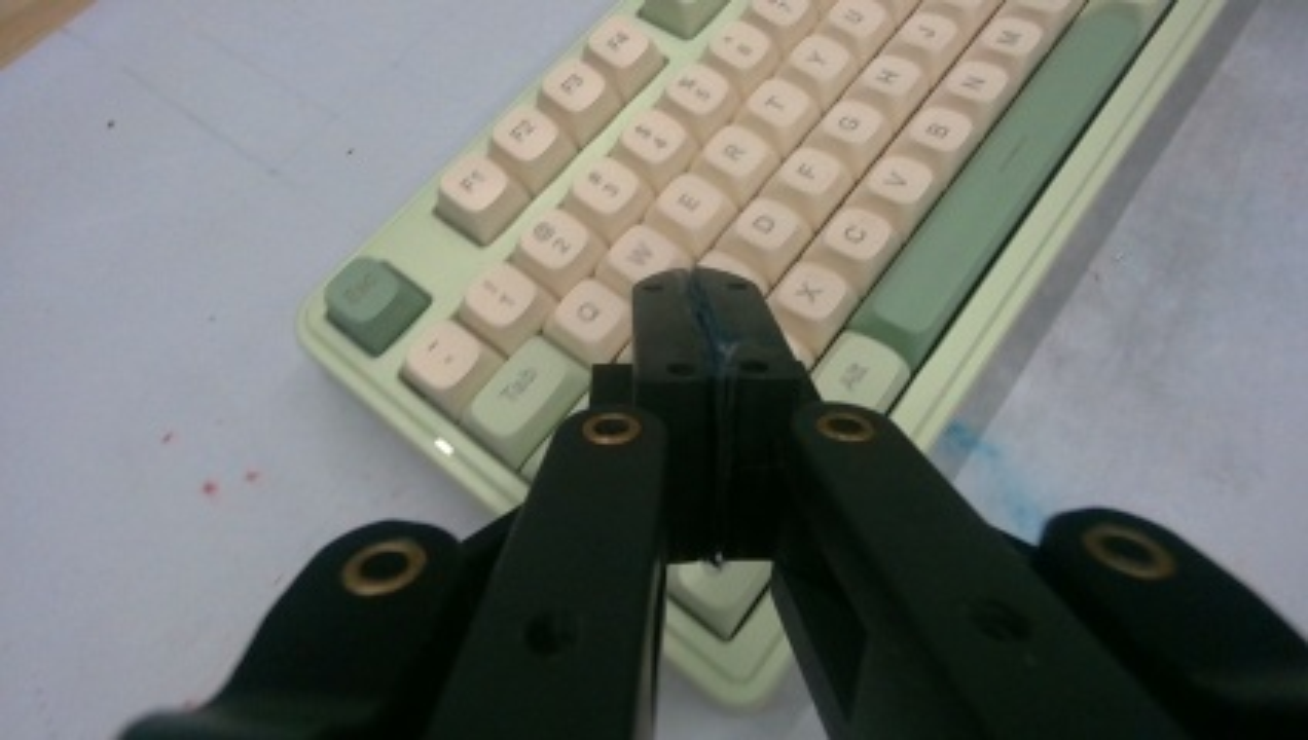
The segment joining the keyboard near x=1084, y=94 and the key near x=726, y=201 has a length of 0.09 m.
